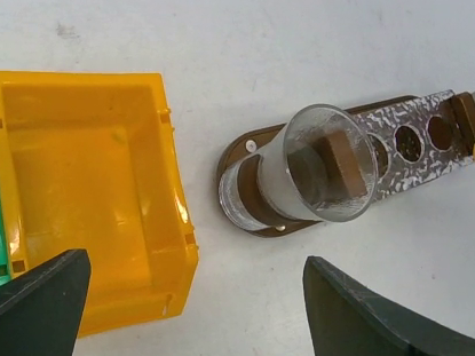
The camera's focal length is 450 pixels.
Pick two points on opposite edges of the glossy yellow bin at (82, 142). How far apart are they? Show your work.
True span ≈ 17.9 cm
Opposite edges: (75, 75), (114, 328)
Span in the image = √((114 − 75)² + (328 − 75)²) = 256 px
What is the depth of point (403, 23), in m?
0.566
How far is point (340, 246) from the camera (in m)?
0.467
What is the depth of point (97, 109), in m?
0.340
